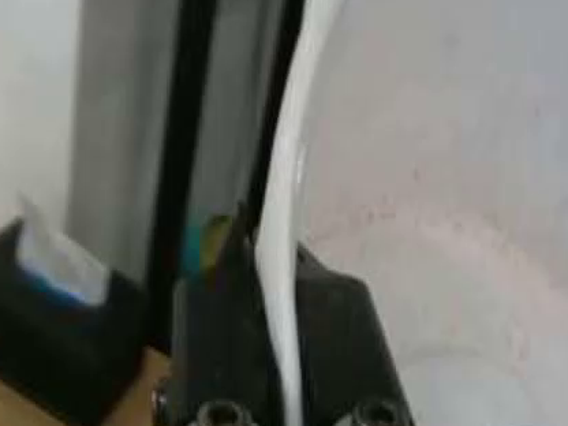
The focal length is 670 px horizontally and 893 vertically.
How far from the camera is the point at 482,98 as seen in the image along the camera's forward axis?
0.670 ft

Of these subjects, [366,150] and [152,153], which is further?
[152,153]

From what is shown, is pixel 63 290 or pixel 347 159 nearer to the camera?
pixel 347 159

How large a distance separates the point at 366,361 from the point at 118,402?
694 mm

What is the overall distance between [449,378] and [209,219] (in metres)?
0.971

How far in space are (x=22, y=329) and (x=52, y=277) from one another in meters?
0.054

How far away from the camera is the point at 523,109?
0.687 feet

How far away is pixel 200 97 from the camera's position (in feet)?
2.945

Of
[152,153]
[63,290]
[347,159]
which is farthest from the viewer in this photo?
[152,153]

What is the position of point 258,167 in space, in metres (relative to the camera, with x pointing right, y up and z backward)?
(-0.057, 0.072, -1.437)

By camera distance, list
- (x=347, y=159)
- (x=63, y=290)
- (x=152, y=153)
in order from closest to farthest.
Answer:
(x=347, y=159)
(x=63, y=290)
(x=152, y=153)

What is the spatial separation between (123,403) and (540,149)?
64.0 cm

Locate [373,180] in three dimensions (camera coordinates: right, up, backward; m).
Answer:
(0.025, 0.007, -0.199)

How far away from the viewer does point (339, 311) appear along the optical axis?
11.5 cm

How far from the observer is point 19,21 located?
78.4 centimetres

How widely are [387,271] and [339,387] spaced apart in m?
0.105

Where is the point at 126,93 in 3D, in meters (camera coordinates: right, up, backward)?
(-0.219, 0.123, -0.907)

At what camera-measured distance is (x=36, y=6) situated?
2.534 ft

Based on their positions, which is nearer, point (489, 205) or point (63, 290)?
point (489, 205)

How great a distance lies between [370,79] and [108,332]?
1.921ft

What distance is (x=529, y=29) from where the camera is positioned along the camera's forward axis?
199 millimetres

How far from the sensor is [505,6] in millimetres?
194

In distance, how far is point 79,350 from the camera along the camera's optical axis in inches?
26.94
